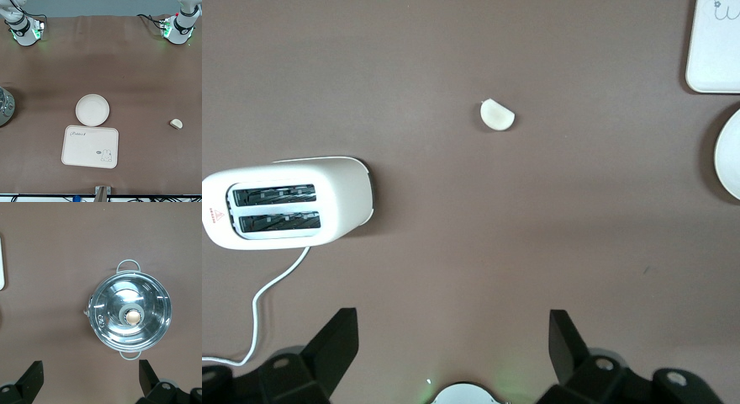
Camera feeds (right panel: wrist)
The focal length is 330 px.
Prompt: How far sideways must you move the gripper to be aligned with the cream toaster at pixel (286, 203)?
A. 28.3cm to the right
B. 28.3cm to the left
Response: B

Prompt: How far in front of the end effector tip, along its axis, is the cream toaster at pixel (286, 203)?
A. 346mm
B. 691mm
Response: A

